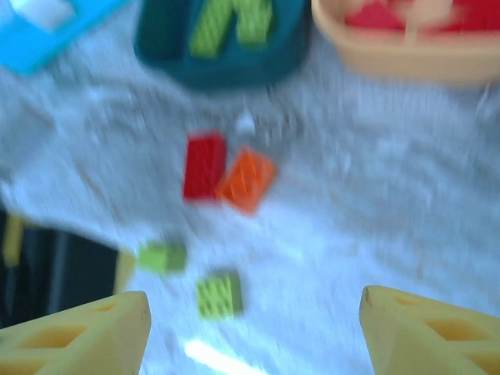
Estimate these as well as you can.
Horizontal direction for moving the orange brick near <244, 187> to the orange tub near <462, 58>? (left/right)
right
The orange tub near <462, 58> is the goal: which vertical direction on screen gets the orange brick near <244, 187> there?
up
